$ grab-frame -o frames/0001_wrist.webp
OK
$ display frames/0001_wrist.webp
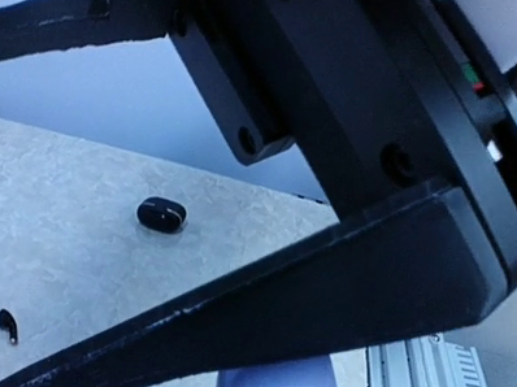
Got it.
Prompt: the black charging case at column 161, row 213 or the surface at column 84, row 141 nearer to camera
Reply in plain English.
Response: The black charging case at column 161, row 213 is closest.

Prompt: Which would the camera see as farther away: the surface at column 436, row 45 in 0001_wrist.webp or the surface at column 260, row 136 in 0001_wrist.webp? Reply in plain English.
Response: The surface at column 260, row 136 in 0001_wrist.webp is farther.

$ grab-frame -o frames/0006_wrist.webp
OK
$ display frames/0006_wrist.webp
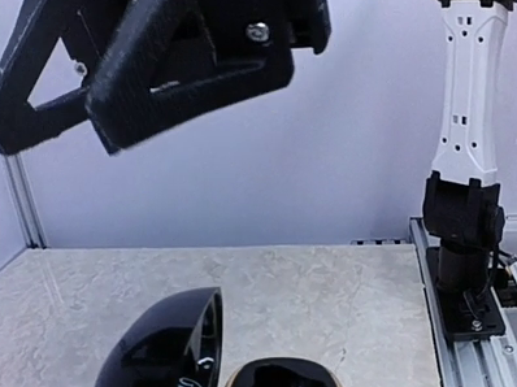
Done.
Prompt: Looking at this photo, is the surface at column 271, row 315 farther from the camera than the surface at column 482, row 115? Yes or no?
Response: Yes.

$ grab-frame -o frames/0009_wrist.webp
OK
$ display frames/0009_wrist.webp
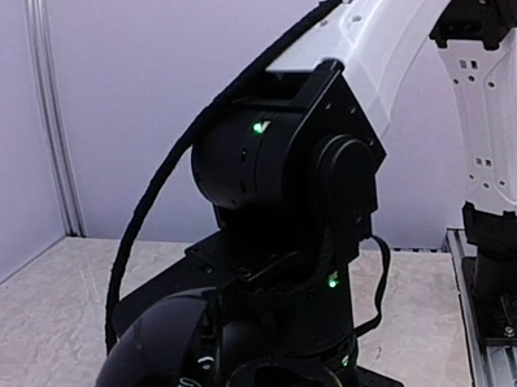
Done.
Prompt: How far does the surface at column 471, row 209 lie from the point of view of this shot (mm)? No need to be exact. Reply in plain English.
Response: 470 millimetres.

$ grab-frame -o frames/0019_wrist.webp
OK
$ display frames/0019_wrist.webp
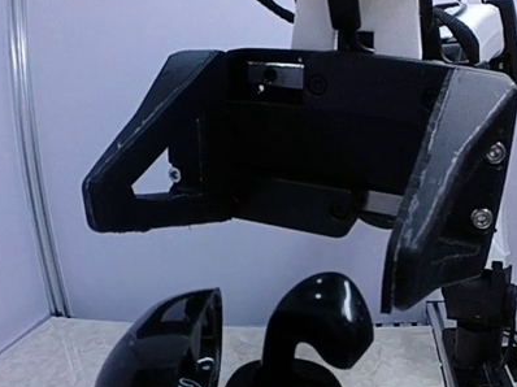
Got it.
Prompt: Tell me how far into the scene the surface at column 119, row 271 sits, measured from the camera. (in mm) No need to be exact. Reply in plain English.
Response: Depth: 866 millimetres.

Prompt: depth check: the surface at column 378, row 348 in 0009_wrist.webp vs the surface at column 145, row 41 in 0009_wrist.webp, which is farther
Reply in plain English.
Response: The surface at column 145, row 41 in 0009_wrist.webp sits farther back.

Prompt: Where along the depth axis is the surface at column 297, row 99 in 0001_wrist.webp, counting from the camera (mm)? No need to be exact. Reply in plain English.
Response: The depth is 89 millimetres.

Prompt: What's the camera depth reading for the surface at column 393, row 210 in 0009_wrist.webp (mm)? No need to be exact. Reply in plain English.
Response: Maybe 746 millimetres.

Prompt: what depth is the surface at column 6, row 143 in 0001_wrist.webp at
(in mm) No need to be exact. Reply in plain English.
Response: It's about 615 millimetres away.

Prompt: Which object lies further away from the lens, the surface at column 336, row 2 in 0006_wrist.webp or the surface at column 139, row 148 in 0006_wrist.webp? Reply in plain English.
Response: The surface at column 139, row 148 in 0006_wrist.webp sits farther back.

